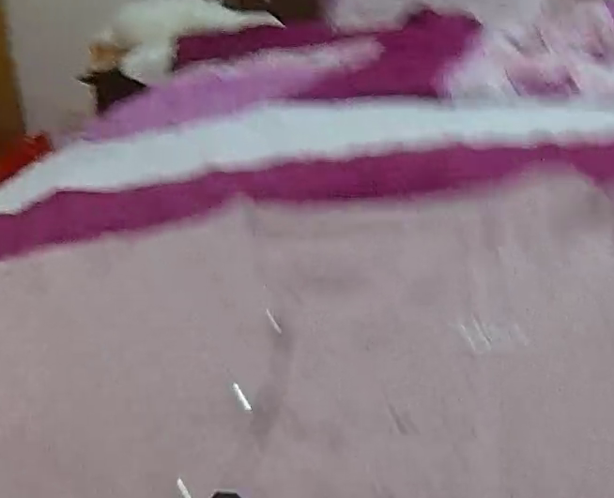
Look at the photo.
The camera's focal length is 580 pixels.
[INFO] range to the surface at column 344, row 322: 308 mm.
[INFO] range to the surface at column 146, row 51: 1743 mm.
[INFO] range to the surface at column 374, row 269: 355 mm.
